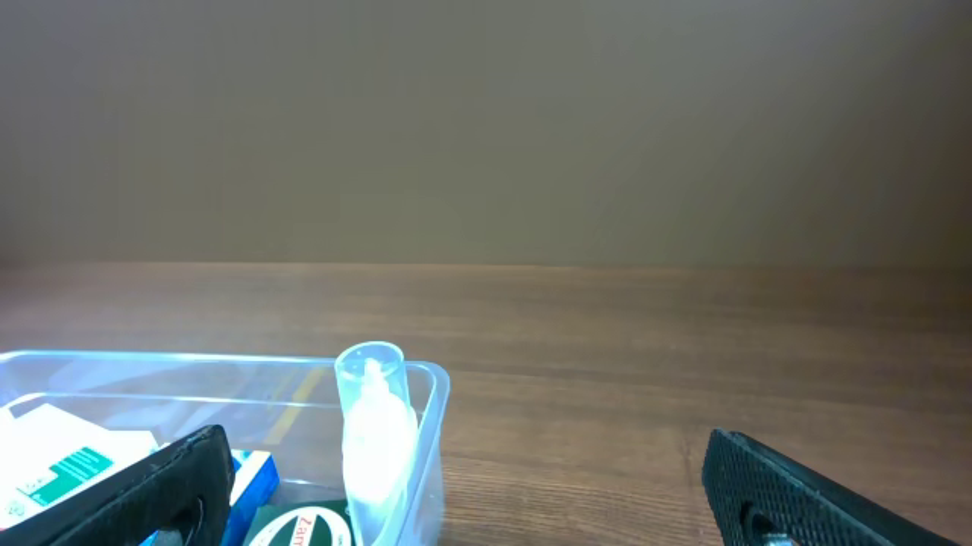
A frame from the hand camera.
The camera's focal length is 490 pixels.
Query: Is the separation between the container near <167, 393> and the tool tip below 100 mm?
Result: No.
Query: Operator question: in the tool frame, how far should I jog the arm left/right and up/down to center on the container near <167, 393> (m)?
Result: Left: 0.205 m and down: 0.133 m.
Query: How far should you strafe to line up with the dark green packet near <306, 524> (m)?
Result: Left: 0.096 m.
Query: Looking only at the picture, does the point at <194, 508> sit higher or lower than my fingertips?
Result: Lower.
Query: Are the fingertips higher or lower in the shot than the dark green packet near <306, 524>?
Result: Higher.
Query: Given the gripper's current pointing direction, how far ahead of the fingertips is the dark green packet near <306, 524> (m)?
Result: 0.112 m.
